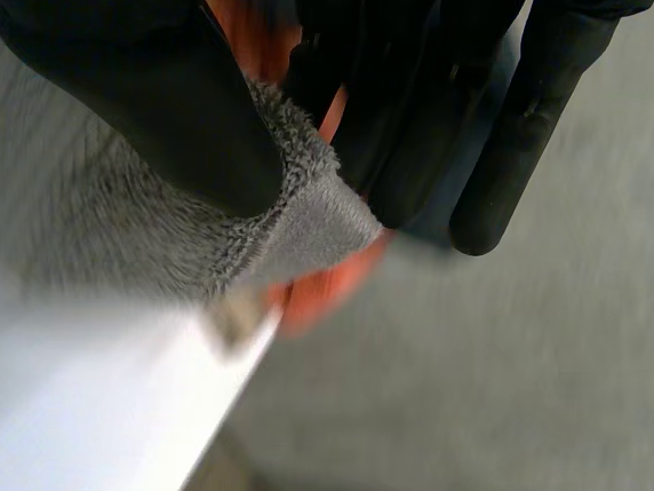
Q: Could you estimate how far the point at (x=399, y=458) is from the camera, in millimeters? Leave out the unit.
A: 985
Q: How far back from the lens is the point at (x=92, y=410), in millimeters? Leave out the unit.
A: 212
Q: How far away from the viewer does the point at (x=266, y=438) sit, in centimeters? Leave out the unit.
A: 110.6
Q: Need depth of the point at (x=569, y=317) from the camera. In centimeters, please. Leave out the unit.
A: 69.9
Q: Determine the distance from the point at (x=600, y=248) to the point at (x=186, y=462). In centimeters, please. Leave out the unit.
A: 61.7
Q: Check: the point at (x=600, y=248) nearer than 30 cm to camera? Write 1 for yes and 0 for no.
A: 0
